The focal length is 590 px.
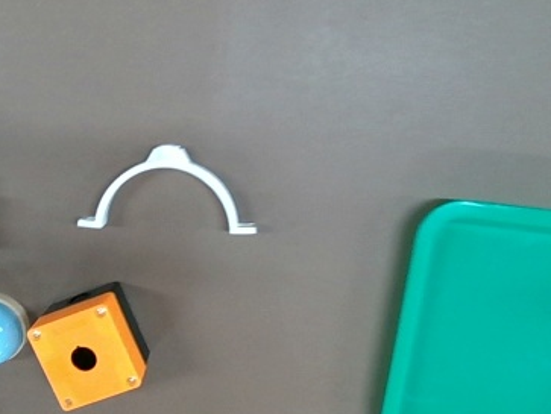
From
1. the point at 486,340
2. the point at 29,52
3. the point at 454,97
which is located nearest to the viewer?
the point at 29,52

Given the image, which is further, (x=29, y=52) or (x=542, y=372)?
(x=542, y=372)

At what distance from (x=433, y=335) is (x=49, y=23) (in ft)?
1.413

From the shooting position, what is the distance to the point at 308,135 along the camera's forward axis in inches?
19.91

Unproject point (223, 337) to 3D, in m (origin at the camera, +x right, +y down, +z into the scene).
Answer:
(-0.048, 0.120, 0.534)

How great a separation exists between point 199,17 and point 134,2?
0.055m

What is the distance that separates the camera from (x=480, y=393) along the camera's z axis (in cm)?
55.7

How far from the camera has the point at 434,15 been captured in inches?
19.49

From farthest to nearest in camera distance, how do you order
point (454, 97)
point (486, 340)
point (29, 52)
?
1. point (486, 340)
2. point (454, 97)
3. point (29, 52)

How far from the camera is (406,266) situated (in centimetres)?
53.2

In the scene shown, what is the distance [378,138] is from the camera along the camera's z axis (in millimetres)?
510

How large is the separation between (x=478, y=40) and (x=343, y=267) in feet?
0.714

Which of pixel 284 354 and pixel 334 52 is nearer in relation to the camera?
pixel 334 52

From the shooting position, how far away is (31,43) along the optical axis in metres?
0.476

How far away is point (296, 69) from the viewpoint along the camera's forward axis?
0.495 metres

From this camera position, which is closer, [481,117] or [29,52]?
[29,52]

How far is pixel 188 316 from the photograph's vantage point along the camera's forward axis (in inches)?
20.78

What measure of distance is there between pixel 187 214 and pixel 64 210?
0.109 meters

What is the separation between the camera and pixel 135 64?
0.485 meters

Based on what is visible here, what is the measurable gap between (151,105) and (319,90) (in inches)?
5.57

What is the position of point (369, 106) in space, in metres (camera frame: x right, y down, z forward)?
(0.077, -0.083, 0.505)

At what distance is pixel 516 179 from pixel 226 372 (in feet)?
1.006

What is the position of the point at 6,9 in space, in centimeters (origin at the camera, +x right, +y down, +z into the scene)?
(-22.2, -16.3, 47.0)
